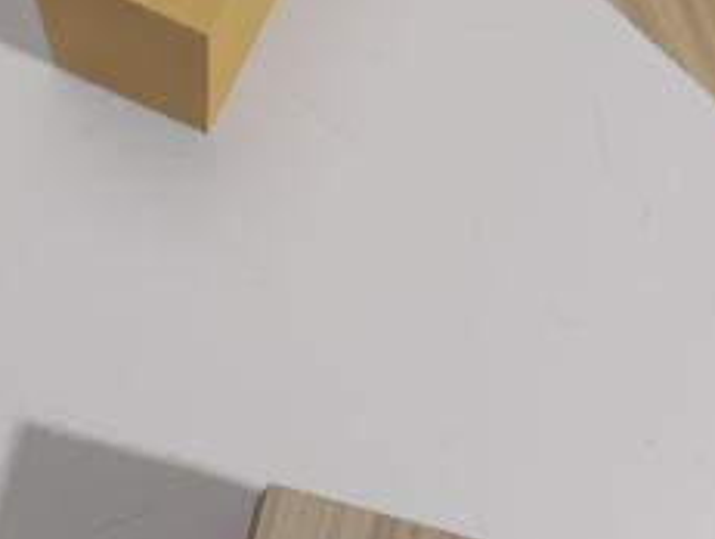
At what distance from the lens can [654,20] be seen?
287 mm

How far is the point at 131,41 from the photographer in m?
0.231

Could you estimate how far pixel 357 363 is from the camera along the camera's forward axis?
252mm

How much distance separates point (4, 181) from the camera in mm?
252

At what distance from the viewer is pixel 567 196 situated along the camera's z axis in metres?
0.270

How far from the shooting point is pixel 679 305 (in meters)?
0.267
